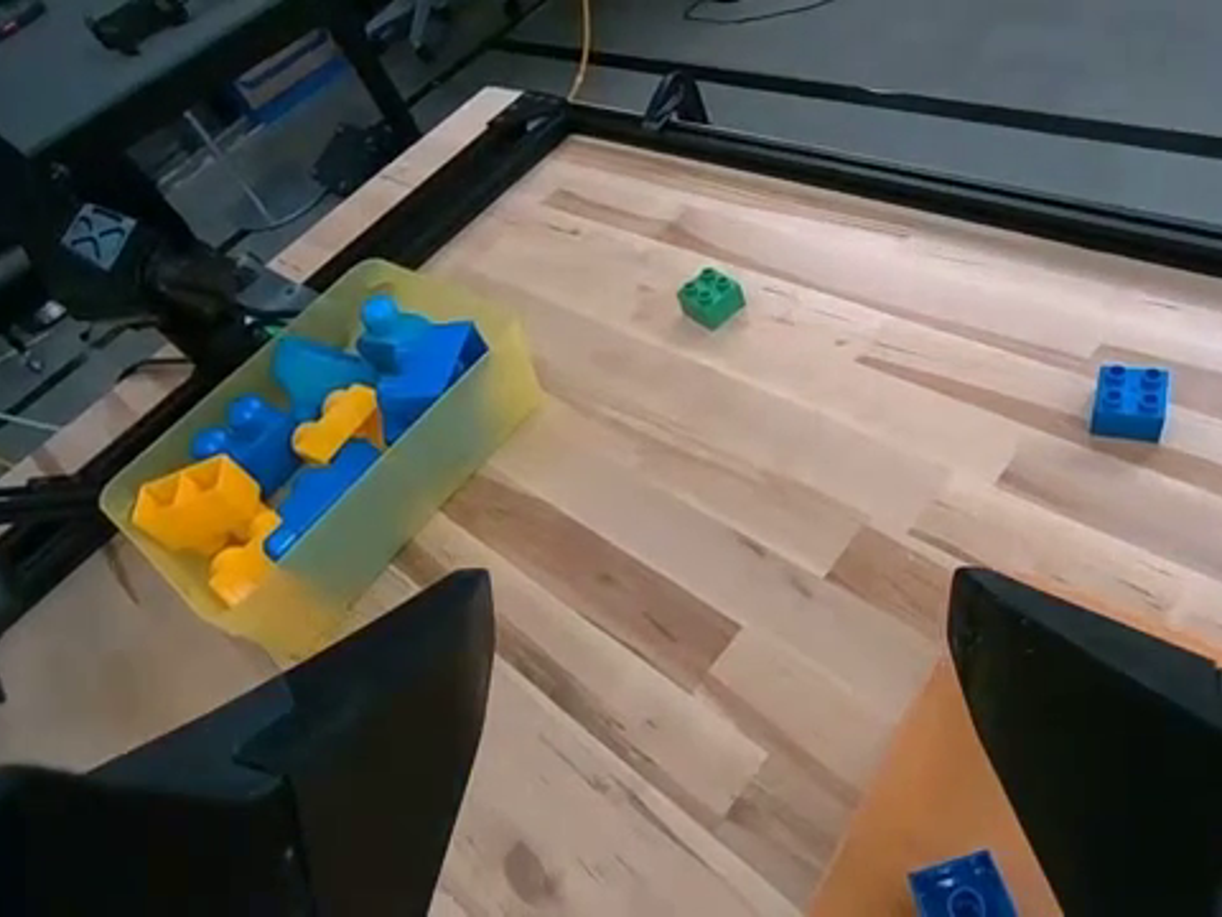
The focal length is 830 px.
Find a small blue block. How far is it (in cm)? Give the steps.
Position in the image: (1131, 385)
Endpoints: (1126, 436), (1134, 368)
Size in pixels = √((1134 − 1126)² + (436 − 368)²) = 68 px
Real size ≈ 3.7 cm
Distance = focal length × real size / size in pixels = 830 × 3.7 / 68 = 45.2 cm
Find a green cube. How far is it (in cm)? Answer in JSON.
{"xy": [714, 294], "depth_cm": 55.9}
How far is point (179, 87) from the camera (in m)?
0.88
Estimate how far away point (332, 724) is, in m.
0.07
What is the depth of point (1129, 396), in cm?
41.7
